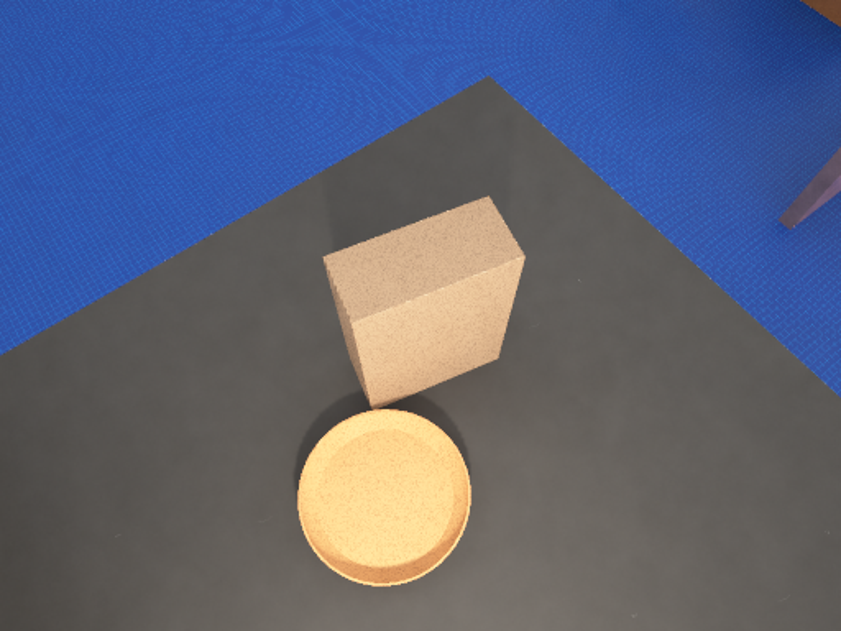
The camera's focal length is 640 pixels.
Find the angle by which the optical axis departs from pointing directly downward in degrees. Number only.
26
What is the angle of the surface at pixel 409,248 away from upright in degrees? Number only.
90
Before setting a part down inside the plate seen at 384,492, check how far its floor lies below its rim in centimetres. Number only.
1.8
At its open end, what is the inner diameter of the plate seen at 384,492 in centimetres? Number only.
17.4
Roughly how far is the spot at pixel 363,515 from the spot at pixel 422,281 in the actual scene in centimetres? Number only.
27.9
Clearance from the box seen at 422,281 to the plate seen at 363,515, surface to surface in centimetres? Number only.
0.7
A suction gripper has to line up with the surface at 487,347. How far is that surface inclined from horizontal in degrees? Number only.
90
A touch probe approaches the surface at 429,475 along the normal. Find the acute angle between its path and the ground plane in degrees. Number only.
90
